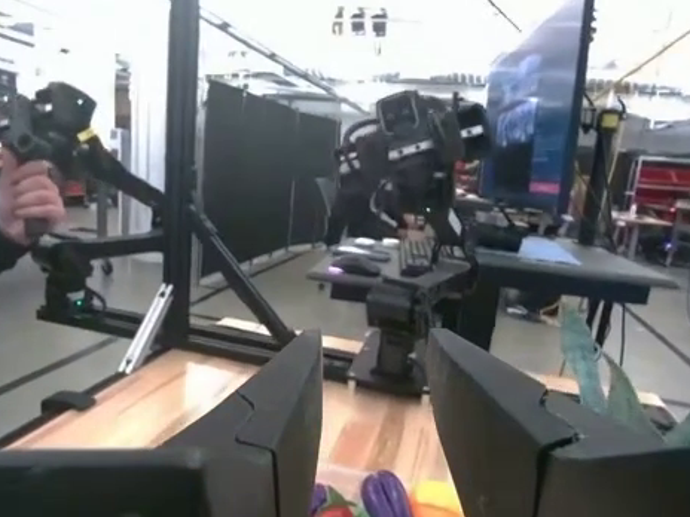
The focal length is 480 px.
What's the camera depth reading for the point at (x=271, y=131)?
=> Around 4.50 m.
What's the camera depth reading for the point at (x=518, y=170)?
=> Around 1.14 m.
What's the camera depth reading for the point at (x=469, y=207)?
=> Around 1.23 m.
